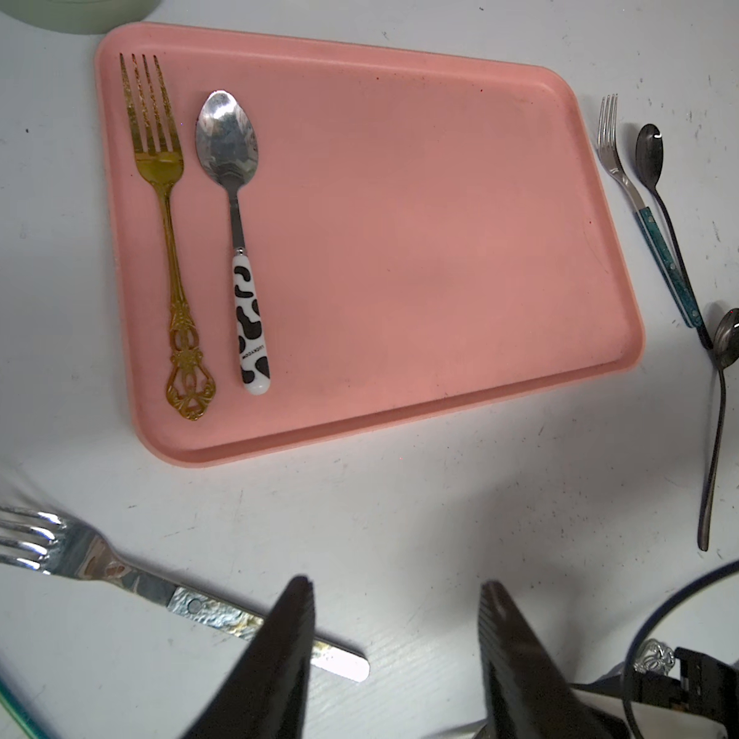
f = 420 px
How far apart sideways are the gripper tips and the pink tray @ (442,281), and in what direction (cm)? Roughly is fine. right by 3
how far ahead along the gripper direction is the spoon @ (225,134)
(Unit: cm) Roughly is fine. 24
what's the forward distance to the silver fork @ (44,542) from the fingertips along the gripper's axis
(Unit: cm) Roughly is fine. 8
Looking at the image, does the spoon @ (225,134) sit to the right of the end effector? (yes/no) No.
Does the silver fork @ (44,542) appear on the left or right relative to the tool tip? left
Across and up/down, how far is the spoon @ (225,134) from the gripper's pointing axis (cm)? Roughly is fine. left by 11, then up by 9
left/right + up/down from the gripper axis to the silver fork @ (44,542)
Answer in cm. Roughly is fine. left by 18, then down by 8
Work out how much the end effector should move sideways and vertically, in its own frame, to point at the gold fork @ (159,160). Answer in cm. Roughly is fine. left by 15, then up by 8
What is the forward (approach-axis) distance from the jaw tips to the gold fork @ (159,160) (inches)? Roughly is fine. 9
